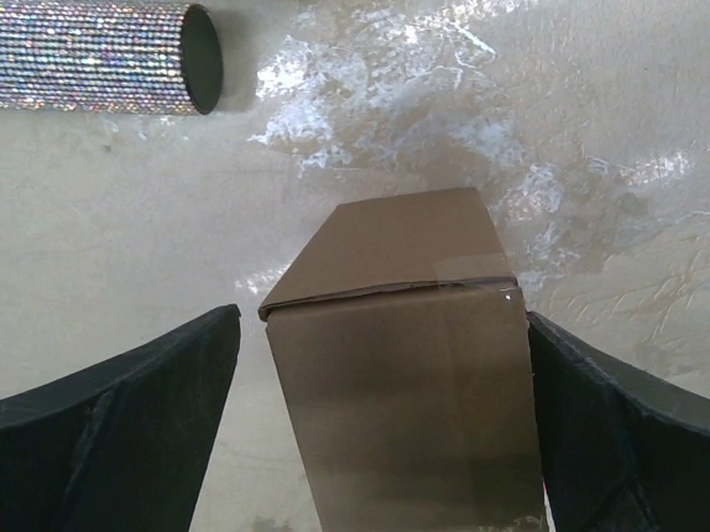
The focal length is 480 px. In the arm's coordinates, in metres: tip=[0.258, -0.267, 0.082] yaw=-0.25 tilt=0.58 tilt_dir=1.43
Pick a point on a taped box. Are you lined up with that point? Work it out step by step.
Taped box: pixel (397, 327)
Going straight down, the gripper lands at: (377, 318)
Gap right in the image ≈ 0.010 m
Gap up in the image ≈ 0.015 m
Image right, in the arm's axes = (cos(yaw), sin(yaw)) = (cos(-0.25), sin(-0.25)) = (0.969, -0.247)
Image up, in the arm's axes = (-sin(yaw), cos(yaw)) = (0.247, 0.969)
Move = gap right × image right + gap up × image up = 0.010 × (0.969, -0.247) + 0.015 × (0.247, 0.969) = (0.013, 0.012) m
New position = tip + move = (0.258, -0.267) + (0.013, 0.012) = (0.271, -0.255) m
Distance to move = √(0.013² + 0.012²) = 0.018 m
Lined up (within 0.02 m)? 0.018 < 0.02, so yes
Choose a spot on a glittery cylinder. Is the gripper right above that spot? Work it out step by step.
Glittery cylinder: pixel (72, 55)
Going straight down, the gripper lands at: (377, 318)
Gap right in the image ≈ -0.104 m
Gap up in the image ≈ 0.079 m
Image right, in the arm's axes = (cos(yaw), sin(yaw)) = (cos(-0.25), sin(-0.25)) = (0.969, -0.247)
Image up, in the arm's axes = (-sin(yaw), cos(yaw)) = (0.247, 0.969)
Move = gap right × image right + gap up × image up = -0.104 × (0.969, -0.247) + 0.079 × (0.247, 0.969) = (-0.081, 0.102) m
New position = tip + move = (0.258, -0.267) + (-0.081, 0.102) = (0.177, -0.165) m
Distance to move = √((-0.081)² + 0.102²) = 0.130 m
Lined up (within 0.02 m)? 0.130 ≥ 0.02, so no
